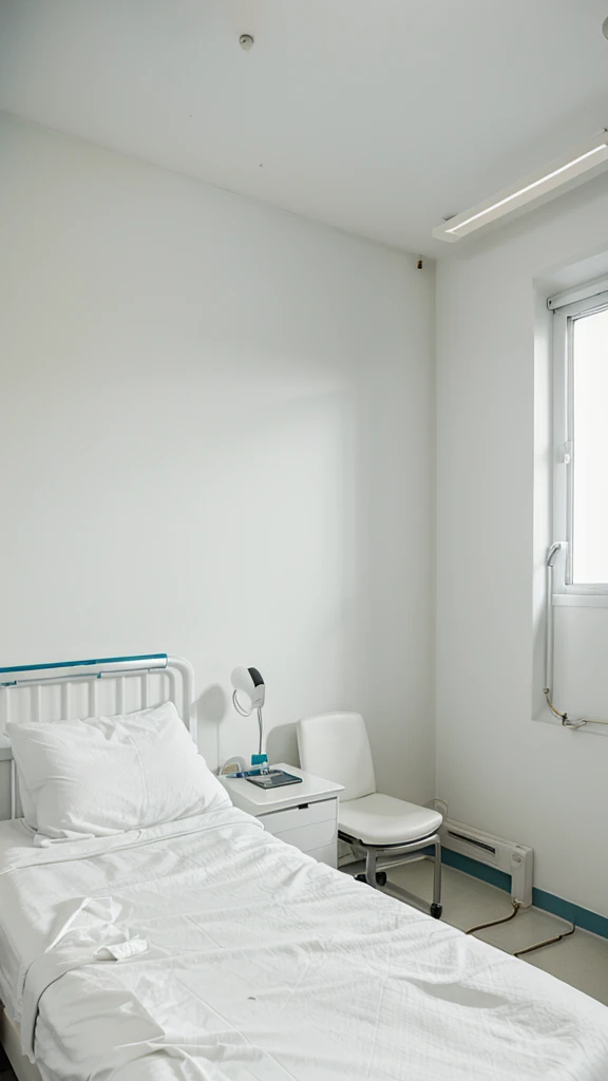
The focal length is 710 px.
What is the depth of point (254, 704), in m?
2.848
